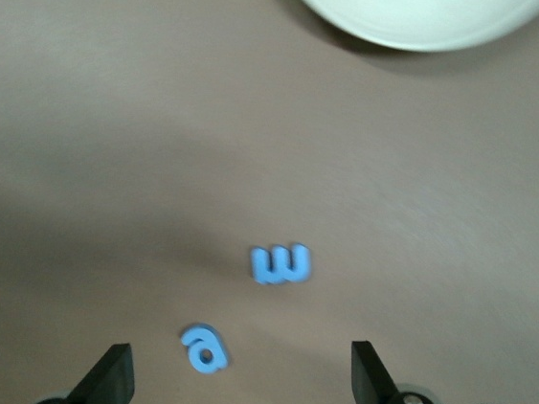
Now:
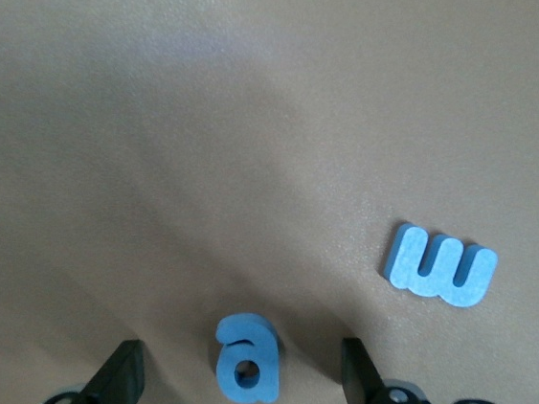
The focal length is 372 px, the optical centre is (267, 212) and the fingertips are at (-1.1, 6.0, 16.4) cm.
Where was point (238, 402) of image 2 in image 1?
[210, 373]
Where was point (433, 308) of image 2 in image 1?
[286, 288]
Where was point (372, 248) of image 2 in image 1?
[244, 266]
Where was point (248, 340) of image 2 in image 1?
[200, 338]
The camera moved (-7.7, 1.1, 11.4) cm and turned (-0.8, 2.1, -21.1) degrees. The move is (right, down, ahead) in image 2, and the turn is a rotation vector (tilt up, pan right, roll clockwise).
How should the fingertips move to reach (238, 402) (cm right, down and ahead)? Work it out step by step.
Same point in image 1: (210, 373)
Lens distortion: small
Corrected for the turn = (210, 373) rotated by (0.8, -2.1, 21.1) degrees = (143, 335)
Parallax in x = 143 - 238 = -95 px
Pixels from centre = 143 - 267 = -124 px
Depth = (focal length * move right - pixels from centre * move ahead) / parallax = (372 * (-7.7) - (-124) * 11.4) / (-95) = (-2864.4 - (-1413.6)) / (-95) = -1450.8 / (-95) = 15.3 cm
Right of the camera = (x - centre x) * depth / focal length = (238 - 267) * 15.3 / 372 = -1.2 cm
Down from the camera = (y - centre y) * depth / focal length = (402 - 212) * 15.3 / 372 = 7.8 cm
Offset = (right, down, depth) - fingertips = (-1.2, 7.8, 15.3) - (-1.1, 6.0, 16.4) = (-0.1, 1.8, -1.1) cm
If I closed now, would that point be between the fingertips? maybe
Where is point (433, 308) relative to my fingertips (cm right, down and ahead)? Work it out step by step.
Same point in image 1: (286, 288)
Lens distortion: small
Corrected for the turn = (286, 288) rotated by (0.8, -2.1, 21.1) degrees = (245, 282)
Parallax in x = 245 - 433 = -188 px
Pixels from centre = 245 - 267 = -22 px
Depth = (focal length * move right - pixels from centre * move ahead) / parallax = (372 * (-7.7) - (-22) * 11.4) / (-188) = (-2864.4 - (-250.8)) / (-188) = -2613.6 / (-188) = 13.9 cm
Right of the camera = (x - centre x) * depth / focal length = (433 - 267) * 13.9 / 372 = 6.2 cm
Down from the camera = (y - centre y) * depth / focal length = (308 - 212) * 13.9 / 372 = 3.6 cm
Offset = (right, down, depth) - fingertips = (6.2, 3.6, 13.9) - (-1.1, 6.0, 16.4) = (7.3, -2.4, -2.5) cm
If I closed now, would that point be between the fingertips? no
